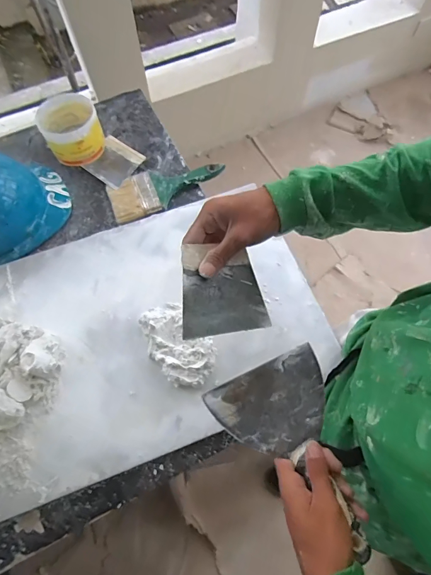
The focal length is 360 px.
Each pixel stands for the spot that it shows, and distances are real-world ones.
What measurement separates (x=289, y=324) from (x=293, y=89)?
1.494 meters

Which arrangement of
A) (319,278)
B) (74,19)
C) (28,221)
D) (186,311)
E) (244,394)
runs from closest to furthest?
1. (186,311)
2. (244,394)
3. (28,221)
4. (74,19)
5. (319,278)

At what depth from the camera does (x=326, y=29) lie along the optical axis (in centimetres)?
155.8

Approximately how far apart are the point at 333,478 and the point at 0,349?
0.522 metres

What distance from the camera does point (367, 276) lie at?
146.5 cm

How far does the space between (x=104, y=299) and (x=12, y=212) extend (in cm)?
22.3

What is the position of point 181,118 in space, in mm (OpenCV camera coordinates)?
(-148, -744, 1596)

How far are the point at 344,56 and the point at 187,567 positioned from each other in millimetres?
2146

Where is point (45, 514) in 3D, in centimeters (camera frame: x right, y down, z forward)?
(-24.6, 32.9, 51.8)

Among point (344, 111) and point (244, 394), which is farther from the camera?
point (344, 111)

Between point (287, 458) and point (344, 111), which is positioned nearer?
point (287, 458)

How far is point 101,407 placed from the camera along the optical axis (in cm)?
56.6

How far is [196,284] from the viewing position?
379 mm

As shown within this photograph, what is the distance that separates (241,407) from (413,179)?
0.976ft

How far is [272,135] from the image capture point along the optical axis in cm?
177.5

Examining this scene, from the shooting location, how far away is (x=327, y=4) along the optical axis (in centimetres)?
191.8

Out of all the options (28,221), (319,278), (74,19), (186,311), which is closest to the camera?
(186,311)

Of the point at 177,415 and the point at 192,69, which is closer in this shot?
the point at 177,415

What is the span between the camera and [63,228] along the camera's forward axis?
2.323ft

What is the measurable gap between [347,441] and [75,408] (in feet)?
1.324

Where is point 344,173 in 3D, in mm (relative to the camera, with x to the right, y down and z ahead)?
(132, -116, 370)

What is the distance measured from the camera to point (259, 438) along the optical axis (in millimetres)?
392

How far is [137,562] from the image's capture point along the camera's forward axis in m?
1.118
